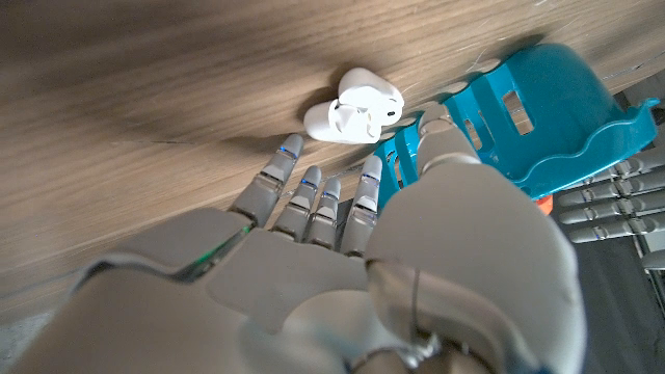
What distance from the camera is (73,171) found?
0.129 metres

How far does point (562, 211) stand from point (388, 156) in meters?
0.254

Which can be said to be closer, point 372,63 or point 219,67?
point 219,67

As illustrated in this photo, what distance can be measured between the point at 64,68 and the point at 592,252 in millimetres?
1059

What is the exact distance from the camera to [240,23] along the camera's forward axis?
0.086 meters

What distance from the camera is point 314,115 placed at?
14.0cm

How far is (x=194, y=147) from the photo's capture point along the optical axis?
0.484ft

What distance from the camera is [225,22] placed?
0.276ft

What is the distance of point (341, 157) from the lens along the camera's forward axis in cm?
26.6

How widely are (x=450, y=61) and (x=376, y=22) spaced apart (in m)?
0.082

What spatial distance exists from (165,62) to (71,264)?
1.114ft

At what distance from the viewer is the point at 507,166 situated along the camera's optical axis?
0.170m

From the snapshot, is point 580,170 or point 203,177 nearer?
point 580,170

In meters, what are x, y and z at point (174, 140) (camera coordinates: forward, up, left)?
(0.135, 0.029, 0.095)

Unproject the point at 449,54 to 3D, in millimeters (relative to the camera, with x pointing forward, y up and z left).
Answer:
(153, 86, -75)

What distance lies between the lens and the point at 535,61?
0.550ft

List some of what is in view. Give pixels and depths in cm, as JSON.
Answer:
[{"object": "case", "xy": [353, 107], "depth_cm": 13.5}]

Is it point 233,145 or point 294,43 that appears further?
point 233,145
